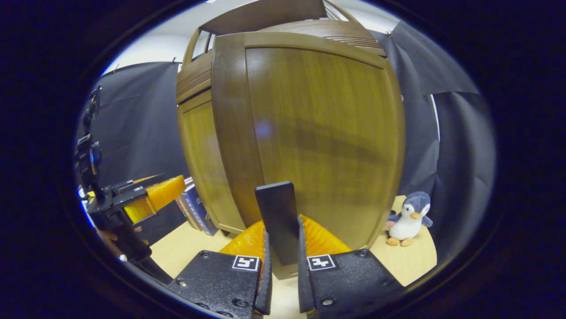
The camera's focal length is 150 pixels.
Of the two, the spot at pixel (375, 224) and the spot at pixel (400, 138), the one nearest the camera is the spot at pixel (400, 138).
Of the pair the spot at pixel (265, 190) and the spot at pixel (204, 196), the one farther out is the spot at pixel (204, 196).
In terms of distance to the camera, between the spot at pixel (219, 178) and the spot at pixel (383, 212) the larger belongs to the spot at pixel (219, 178).
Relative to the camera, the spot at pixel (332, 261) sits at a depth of 6.1 centimetres.
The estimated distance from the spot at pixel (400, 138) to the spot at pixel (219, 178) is 41.9 centimetres.
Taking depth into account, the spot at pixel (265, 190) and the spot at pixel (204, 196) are 39.1 centimetres apart.
